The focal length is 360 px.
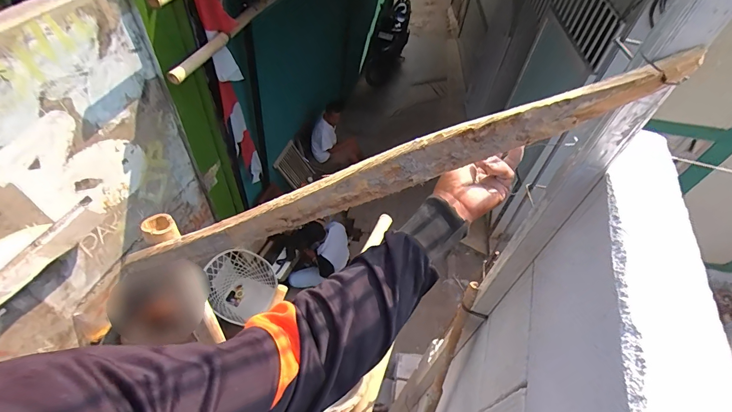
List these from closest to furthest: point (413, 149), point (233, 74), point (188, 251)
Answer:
point (413, 149) → point (188, 251) → point (233, 74)

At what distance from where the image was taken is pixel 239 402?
0.267 metres

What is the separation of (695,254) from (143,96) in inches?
77.54

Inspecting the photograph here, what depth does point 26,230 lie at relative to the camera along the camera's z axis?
1.408m

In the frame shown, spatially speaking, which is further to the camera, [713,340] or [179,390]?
[713,340]

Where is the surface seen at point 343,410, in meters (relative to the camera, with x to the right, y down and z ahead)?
(-0.066, 0.598, 1.066)

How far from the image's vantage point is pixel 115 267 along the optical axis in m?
1.921

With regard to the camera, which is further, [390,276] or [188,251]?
[188,251]

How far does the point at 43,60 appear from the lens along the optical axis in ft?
4.118

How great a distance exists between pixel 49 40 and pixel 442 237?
152.7 centimetres

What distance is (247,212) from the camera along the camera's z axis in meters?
0.512

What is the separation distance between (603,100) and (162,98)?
1.924 metres

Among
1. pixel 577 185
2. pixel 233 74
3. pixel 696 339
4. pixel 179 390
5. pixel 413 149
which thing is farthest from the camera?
pixel 233 74

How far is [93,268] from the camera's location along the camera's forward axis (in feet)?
5.815

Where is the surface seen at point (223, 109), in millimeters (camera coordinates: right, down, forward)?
(-836, -567, 2145)

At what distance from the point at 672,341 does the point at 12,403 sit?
42.4cm

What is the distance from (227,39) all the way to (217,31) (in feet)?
0.200

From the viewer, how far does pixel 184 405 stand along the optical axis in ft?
0.790

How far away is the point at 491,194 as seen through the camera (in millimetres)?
445

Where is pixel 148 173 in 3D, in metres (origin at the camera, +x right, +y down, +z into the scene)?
(-1.172, -0.173, 1.961)

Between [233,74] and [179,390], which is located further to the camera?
[233,74]

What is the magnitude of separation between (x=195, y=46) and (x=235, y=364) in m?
1.883

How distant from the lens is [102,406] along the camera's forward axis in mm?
205
